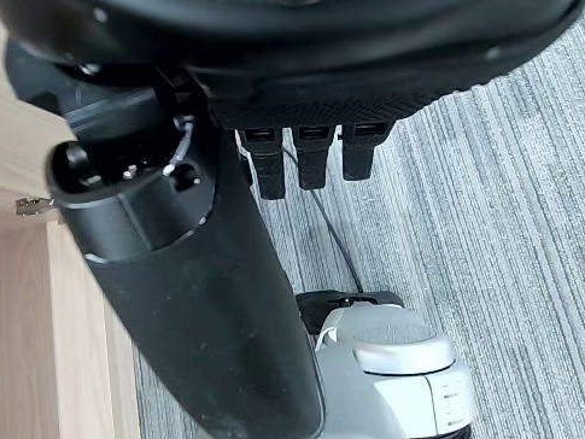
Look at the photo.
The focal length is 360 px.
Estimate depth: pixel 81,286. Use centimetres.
59.2 cm

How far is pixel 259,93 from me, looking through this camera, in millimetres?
61 mm

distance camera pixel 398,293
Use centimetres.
59.4 cm

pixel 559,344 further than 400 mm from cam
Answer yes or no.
yes

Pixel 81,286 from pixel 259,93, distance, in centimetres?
65.1 cm

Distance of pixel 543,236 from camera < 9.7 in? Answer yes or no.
no

